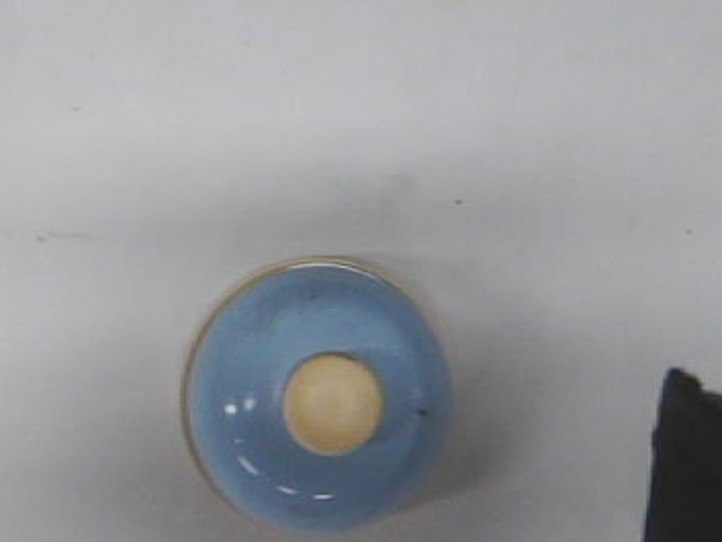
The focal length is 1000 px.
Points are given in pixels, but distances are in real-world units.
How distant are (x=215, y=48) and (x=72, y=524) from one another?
0.123m

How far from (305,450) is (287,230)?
0.208ft

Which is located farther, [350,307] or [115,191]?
[115,191]

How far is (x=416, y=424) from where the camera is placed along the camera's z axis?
0.218 meters

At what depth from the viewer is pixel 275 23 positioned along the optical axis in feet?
0.836

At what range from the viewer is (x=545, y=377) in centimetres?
25.7

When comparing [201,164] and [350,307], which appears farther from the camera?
[201,164]

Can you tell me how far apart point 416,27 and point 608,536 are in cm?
13.7

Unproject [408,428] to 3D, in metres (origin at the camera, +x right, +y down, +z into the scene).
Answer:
(0.010, 0.034, 0.217)

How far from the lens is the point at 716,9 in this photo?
26.9 centimetres

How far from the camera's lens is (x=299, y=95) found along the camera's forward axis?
0.834ft

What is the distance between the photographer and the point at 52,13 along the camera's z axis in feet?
0.812

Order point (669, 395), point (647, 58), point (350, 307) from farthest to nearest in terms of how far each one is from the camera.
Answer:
point (647, 58)
point (350, 307)
point (669, 395)

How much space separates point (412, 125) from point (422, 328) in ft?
0.194

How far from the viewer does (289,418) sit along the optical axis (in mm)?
209

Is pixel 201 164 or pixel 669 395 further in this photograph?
pixel 201 164

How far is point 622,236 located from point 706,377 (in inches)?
1.62

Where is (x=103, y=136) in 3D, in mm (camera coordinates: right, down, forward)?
(-64, -34, 247)

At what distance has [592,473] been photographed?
0.257 m

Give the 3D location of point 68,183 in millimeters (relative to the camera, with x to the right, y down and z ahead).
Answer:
(-73, -22, 245)

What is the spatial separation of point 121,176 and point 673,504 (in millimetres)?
177

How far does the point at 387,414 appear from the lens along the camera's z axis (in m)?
0.213

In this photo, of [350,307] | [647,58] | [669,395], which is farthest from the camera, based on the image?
[647,58]
